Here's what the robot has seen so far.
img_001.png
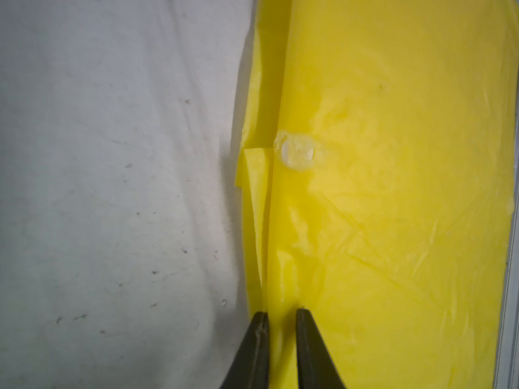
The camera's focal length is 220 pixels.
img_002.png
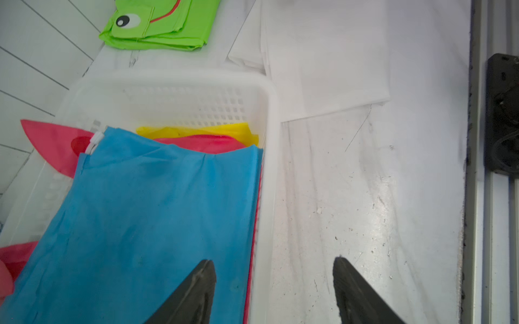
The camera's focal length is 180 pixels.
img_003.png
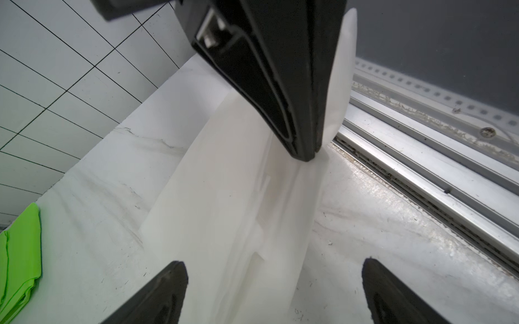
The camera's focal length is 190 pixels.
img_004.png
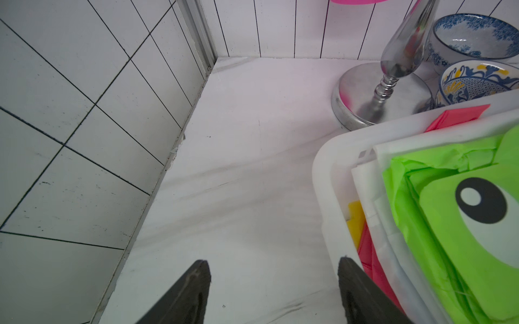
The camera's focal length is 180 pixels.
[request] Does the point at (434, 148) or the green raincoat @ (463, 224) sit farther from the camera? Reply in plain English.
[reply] From the camera's viewpoint, the farther of the point at (434, 148) and the green raincoat @ (463, 224) is the point at (434, 148).
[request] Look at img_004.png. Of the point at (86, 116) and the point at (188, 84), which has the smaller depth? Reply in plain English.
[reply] Measured from the camera, the closer of the point at (86, 116) and the point at (188, 84) is the point at (86, 116).
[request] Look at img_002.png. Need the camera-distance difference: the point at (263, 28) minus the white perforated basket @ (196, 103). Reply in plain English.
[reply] Relative to the camera, the point at (263, 28) is deeper than the white perforated basket @ (196, 103) by 10.5 cm.
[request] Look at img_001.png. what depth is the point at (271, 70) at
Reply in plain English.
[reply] The z-distance from the camera to the point at (271, 70) is 8.9 cm.
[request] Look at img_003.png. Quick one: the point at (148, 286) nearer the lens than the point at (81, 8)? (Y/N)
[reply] Y
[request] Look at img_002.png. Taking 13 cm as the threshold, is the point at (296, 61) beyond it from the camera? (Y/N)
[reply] Y
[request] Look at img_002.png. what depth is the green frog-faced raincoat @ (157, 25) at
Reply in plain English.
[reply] The estimated depth of the green frog-faced raincoat @ (157, 25) from the camera is 35.6 cm.
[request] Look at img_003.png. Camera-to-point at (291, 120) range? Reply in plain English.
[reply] The depth of the point at (291, 120) is 8.0 cm.
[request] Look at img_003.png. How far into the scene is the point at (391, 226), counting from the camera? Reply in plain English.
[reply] The depth of the point at (391, 226) is 16.2 cm.
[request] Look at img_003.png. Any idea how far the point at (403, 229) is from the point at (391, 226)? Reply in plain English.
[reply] Measured point to point, the point at (403, 229) and the point at (391, 226) are 0.9 cm apart.
